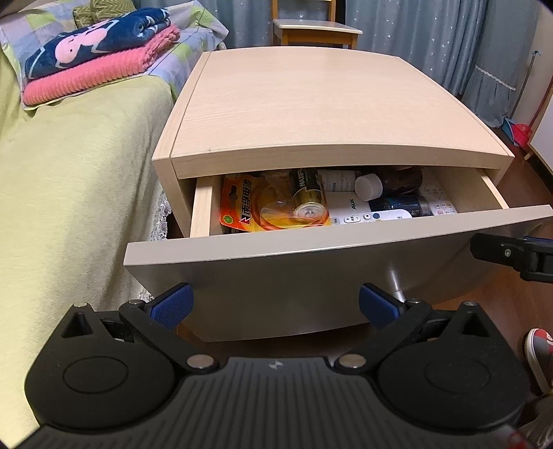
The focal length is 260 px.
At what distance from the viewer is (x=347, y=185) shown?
0.867 feet

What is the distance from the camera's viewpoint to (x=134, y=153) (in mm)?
375

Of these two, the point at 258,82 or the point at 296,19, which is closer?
the point at 258,82

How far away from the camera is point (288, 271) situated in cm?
11.6

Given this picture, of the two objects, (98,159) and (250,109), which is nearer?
(250,109)

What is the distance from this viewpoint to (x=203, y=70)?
27.1cm

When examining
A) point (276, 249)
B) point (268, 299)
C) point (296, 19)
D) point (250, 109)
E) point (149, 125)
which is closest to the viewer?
point (276, 249)

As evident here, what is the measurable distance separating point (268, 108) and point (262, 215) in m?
0.09

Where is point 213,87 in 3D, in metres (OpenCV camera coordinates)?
(-0.060, -0.142, 0.225)

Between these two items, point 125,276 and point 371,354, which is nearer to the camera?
point 371,354

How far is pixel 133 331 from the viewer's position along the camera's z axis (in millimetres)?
74

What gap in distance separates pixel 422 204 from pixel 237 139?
0.22 metres

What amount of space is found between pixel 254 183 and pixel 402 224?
0.529 feet

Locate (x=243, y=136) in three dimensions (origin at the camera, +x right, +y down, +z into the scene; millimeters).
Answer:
(-20, -61, 162)

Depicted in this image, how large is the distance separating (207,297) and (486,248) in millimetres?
155

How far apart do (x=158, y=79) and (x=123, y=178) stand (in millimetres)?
321

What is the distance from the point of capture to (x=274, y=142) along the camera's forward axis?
157 millimetres

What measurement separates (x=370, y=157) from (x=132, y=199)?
349mm

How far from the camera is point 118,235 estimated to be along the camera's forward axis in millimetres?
300

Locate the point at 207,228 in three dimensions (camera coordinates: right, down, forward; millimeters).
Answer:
(-43, 0, 163)

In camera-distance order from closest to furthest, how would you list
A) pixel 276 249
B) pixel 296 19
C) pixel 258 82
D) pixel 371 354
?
pixel 371 354 → pixel 276 249 → pixel 258 82 → pixel 296 19

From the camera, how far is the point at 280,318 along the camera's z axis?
159 millimetres

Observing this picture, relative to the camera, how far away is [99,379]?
44mm
